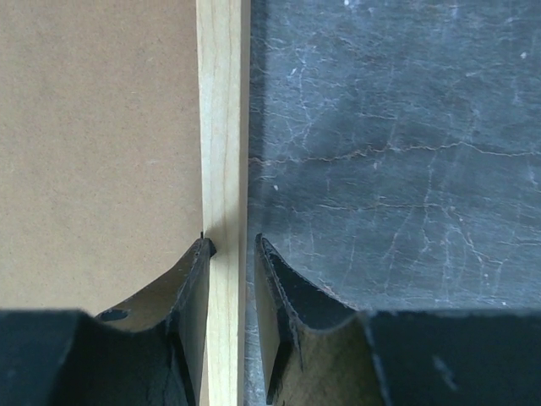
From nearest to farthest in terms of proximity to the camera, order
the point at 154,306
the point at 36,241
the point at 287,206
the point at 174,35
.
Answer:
1. the point at 154,306
2. the point at 174,35
3. the point at 287,206
4. the point at 36,241

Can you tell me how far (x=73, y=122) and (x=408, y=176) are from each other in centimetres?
14.1

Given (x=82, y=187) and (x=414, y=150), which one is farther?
(x=82, y=187)

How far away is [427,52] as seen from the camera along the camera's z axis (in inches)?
5.00

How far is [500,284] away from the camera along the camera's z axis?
0.154 meters

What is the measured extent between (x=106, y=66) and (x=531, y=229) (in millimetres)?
174

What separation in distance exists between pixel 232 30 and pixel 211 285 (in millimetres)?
108

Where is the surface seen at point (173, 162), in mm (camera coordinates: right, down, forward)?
(-41, -17, 152)

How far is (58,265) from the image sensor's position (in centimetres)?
18.2

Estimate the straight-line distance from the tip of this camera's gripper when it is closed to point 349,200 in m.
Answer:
0.051

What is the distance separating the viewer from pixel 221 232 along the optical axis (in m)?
0.158

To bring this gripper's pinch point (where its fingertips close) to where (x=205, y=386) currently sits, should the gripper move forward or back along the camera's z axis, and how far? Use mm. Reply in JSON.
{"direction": "forward", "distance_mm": 44}

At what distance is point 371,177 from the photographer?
14.5cm

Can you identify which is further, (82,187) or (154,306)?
(82,187)

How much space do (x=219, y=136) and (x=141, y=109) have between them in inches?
1.38

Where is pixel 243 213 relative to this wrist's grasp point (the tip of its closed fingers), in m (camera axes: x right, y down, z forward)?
(0.004, -0.013, 0.007)

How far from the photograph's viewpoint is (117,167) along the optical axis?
0.516ft

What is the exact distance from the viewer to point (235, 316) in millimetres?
173

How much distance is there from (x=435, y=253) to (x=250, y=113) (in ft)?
0.304

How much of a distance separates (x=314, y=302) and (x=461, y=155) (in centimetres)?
8.9

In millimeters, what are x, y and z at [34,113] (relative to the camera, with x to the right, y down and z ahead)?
(-106, -40, 154)

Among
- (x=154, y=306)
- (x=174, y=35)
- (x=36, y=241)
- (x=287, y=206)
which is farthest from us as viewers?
(x=36, y=241)

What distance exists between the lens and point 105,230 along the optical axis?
0.170m

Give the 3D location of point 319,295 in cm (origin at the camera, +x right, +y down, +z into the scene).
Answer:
(1.1, 2.2, 8.8)

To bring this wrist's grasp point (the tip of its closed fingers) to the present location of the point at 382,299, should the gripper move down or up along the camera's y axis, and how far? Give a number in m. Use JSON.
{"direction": "down", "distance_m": 0.025}

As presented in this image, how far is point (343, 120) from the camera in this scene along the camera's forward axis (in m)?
0.139

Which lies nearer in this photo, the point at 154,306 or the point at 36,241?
the point at 154,306
